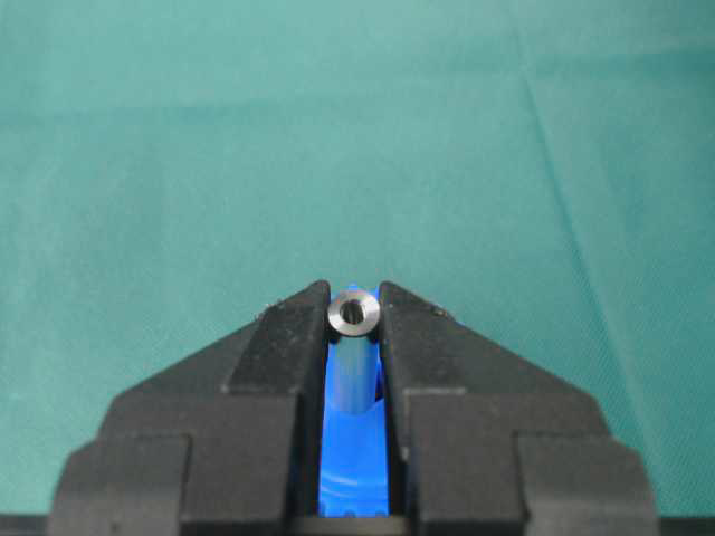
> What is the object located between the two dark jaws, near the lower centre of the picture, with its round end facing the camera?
It is a shiny, silver cylindrical part with a hole in its end.
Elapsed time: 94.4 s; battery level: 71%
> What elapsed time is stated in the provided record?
94.4 s
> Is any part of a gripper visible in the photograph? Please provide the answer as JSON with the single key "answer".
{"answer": "yes"}
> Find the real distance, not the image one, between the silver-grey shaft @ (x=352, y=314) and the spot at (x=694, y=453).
0.158m.
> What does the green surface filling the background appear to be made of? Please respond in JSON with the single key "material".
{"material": "fabric"}
